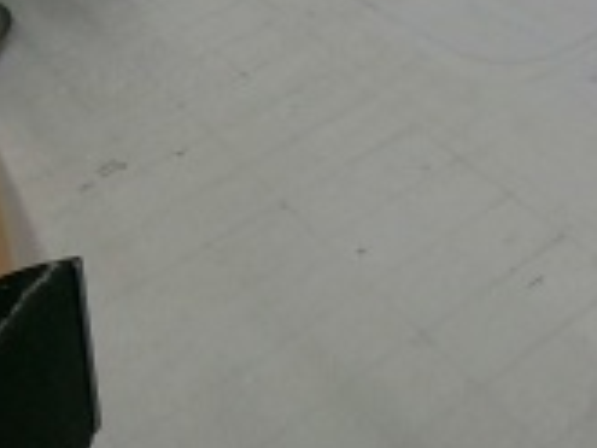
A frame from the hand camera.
<question>Give the 3D distance separating the point at <85, 12> and the point at <273, 9>. Give it in cm. Round it.</question>
<answer>7</answer>
<question>How far away does the point at <85, 12> sit from the point where this was shot? Give it in cm. Round it.</question>
<answer>31</answer>
<question>At what distance from the camera does the point at <273, 9> appear? Give it in cm. Round it.</question>
<answer>29</answer>
<question>Find the depth of the point at <403, 251>. Give it in cm. Round it.</question>
<answer>20</answer>
<question>Does the point at <244, 363> sit beyond the 10 centimetres mark from the camera? True or false?</question>
<answer>true</answer>
